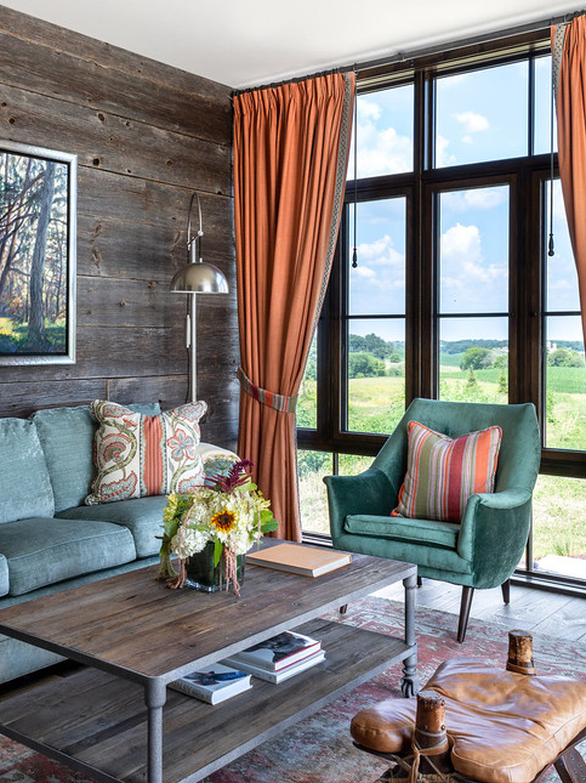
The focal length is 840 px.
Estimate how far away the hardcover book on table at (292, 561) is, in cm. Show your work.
Edges: (247, 559), (351, 555)
Actual size ~ 33.8 cm
Apparent size = sqrt((351 - 247)**2 + (559 - 555)**2) = 104 px
Depth = focal length * actual size / apparent size = 840 * 33.8 / 104 = 273.0 cm
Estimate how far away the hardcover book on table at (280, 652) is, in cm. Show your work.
Edges: (236, 667), (309, 636)
Actual size ~ 23.1 cm
Apparent size = sqrt((309 - 236)**2 + (667 - 636)**2) = 79 px
Depth = focal length * actual size / apparent size = 840 * 23.1 / 79 = 245.6 cm
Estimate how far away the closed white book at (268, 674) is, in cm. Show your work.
Edges: (228, 666), (325, 656)
Actual size ~ 27.5 cm
Apparent size = sqrt((325 - 228)**2 + (666 - 656)**2) = 98 px
Depth = focal length * actual size / apparent size = 840 * 27.5 / 98 = 235.7 cm
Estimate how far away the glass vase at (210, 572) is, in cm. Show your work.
Edges: (185, 567), (244, 567)
Actual size ~ 17.2 cm
Apparent size = 244 - 185 = 59 px
Depth = focal length * actual size / apparent size = 840 * 17.2 / 59 = 244.9 cm
